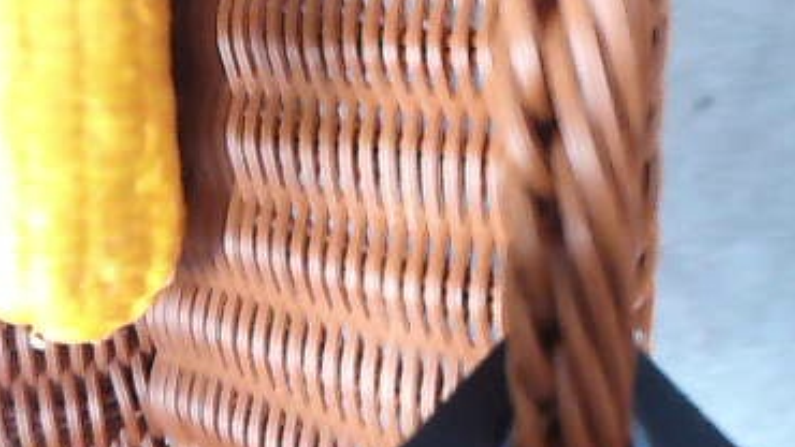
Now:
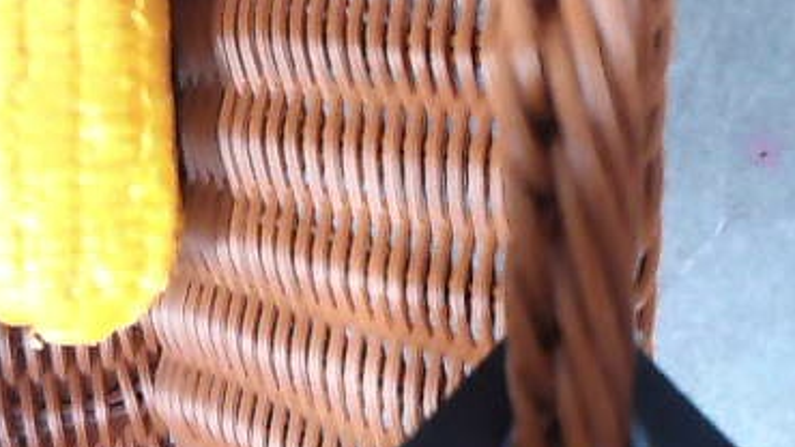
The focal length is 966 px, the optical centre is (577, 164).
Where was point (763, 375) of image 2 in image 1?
out of view
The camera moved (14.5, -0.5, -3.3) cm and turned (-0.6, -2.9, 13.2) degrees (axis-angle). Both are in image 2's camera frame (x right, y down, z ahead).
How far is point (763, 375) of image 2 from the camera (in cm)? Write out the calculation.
Match in image 1: out of view, so can't triangulate
Estimated depth ≈ 31.8 cm
